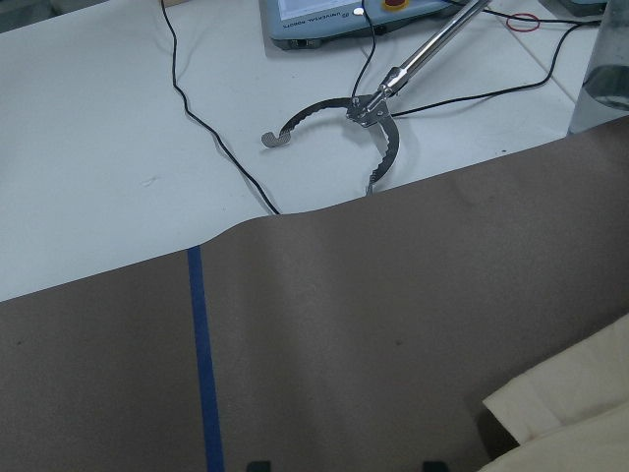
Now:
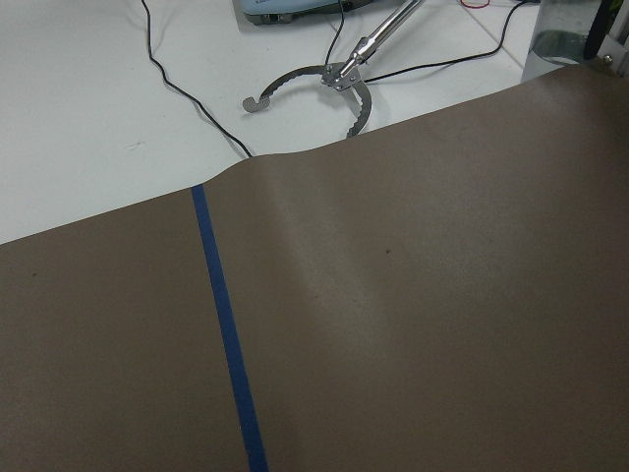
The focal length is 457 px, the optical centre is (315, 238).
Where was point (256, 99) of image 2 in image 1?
[275, 134]
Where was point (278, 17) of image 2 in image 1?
[307, 41]
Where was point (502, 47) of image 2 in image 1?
[552, 77]
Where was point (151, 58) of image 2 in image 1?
[175, 85]
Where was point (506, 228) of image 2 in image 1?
[542, 323]
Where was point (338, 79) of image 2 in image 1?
[364, 113]
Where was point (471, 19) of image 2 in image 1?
[518, 44]
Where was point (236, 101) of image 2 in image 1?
[256, 135]
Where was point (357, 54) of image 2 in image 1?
[386, 87]
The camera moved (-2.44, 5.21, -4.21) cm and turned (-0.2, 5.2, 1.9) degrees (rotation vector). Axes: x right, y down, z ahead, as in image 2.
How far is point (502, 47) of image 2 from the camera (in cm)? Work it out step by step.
Match in image 1: (552, 77)
Lens distortion: small
Without the rotation = (552, 77) rotated by (0.2, -5.2, -1.9) degrees = (497, 75)
Parallax in y = 75 - 47 = 28 px
Pixels from centre = 75 - 238 = -163 px
Depth = (focal length · move down - pixels from centre · move ahead) / parallax = (457 · 5.21 - (-163) · (-4.21)) / 28 = (2380.97 - 686.23) / 28 = 1694.74 / 28 = 60.5 cm
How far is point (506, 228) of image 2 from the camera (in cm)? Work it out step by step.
Match in image 1: (542, 323)
Lens distortion: small
Without the rotation = (542, 323) rotated by (0.2, -5.2, -1.9) degrees = (495, 311)
Parallax in y = 311 - 228 = 83 px
Pixels from centre = 311 - 238 = 73 px
Depth = (focal length · move down - pixels from centre · move ahead) / parallax = (457 · 5.21 - 73 · (-4.21)) / 83 = (2380.97 - (-307.33)) / 83 = 2688.3 / 83 = 32.4 cm
